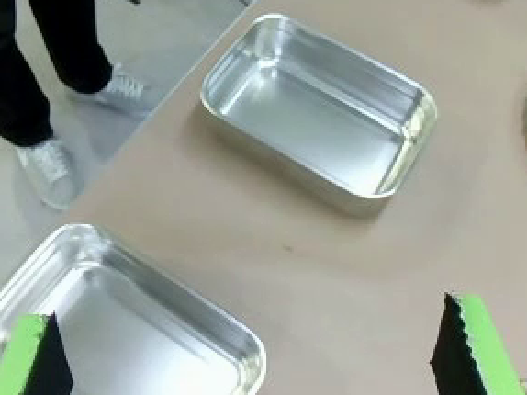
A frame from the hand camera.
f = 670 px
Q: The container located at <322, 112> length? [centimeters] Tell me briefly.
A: Probably 18.7 centimeters.
